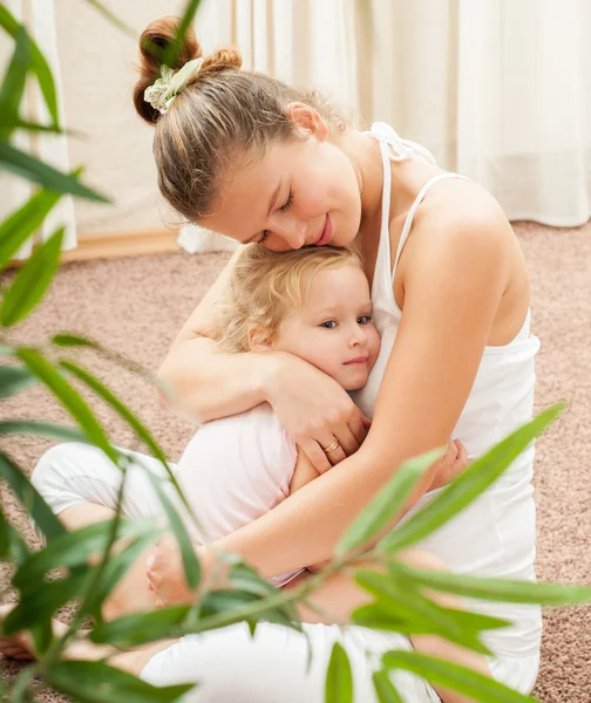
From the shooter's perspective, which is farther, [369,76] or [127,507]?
[369,76]

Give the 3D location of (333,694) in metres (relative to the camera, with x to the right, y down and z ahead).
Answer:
(0.02, 0.18, 0.51)

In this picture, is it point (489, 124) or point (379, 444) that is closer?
point (379, 444)

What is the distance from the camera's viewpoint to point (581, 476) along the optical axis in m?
1.99

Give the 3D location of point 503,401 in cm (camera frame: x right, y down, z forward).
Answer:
(28, 7, 136)

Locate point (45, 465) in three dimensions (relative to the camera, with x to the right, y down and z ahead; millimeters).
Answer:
(-414, 189, 1647)

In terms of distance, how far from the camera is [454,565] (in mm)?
1367

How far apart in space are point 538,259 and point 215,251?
99 cm

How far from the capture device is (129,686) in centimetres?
45

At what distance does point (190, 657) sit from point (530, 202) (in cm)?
241

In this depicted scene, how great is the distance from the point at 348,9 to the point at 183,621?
9.46 ft

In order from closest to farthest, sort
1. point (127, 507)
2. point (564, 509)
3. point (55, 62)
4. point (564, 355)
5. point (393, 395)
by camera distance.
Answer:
point (393, 395), point (127, 507), point (564, 509), point (564, 355), point (55, 62)

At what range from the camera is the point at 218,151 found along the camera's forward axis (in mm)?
1275

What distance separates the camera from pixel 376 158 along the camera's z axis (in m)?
1.42

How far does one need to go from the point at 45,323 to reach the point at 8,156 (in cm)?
233

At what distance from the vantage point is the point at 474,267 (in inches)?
47.3

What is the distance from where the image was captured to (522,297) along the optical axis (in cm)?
133

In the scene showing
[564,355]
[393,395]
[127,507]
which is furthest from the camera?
[564,355]

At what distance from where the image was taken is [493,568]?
4.51 feet

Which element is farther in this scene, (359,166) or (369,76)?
(369,76)

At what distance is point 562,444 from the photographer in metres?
2.09

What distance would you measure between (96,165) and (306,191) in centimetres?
208

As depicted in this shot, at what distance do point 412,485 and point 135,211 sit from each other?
9.70 ft
